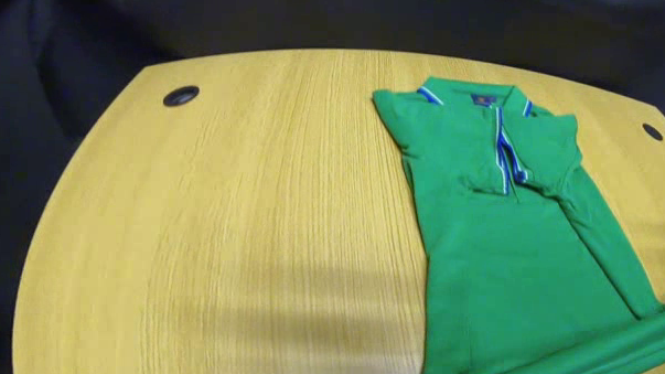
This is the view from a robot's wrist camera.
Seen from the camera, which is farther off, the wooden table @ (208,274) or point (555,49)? Seen from the camera, of the wooden table @ (208,274) and point (555,49) the further one is point (555,49).
